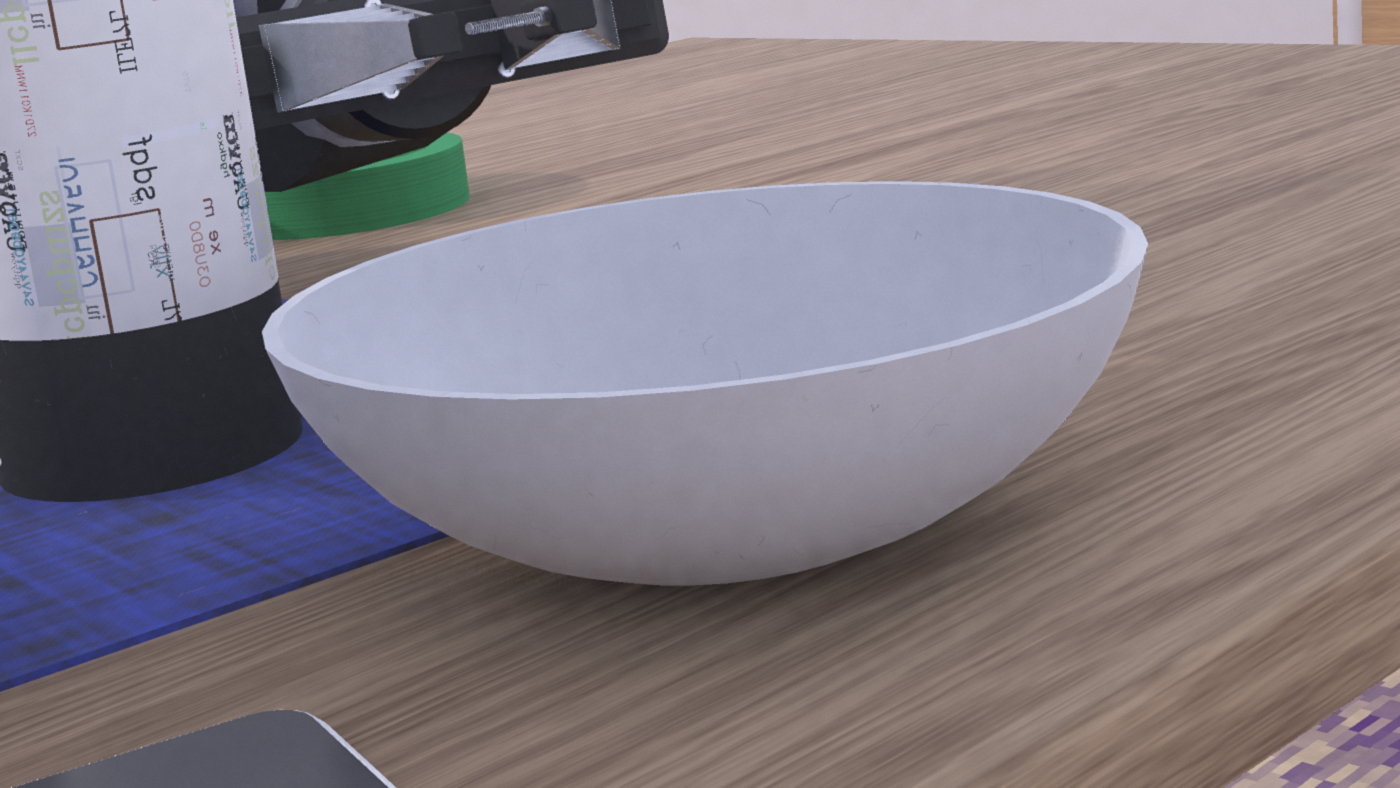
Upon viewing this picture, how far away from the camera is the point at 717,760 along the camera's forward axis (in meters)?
0.333

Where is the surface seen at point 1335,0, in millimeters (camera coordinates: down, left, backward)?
(-460, -743, -2449)

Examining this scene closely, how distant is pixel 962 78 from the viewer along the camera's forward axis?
3.394ft

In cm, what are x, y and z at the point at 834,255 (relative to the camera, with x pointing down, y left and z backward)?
(-3.3, -3.2, -49.9)

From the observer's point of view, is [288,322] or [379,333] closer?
[288,322]

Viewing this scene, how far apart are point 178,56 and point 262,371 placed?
0.079 metres

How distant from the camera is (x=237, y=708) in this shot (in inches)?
14.70

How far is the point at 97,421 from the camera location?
49.2 centimetres

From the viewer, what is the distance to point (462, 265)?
487mm

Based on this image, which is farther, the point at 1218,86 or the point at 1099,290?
the point at 1218,86

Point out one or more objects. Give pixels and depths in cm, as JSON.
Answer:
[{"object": "bowl", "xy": [707, 322], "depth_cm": 50.1}]

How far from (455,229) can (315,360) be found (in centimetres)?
36.2

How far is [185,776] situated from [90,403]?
183 millimetres

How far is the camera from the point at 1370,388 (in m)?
0.483

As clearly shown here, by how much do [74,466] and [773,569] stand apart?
196 mm

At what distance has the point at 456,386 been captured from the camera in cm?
47.2

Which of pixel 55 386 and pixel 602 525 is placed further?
pixel 55 386

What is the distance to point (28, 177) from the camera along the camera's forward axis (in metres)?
0.476
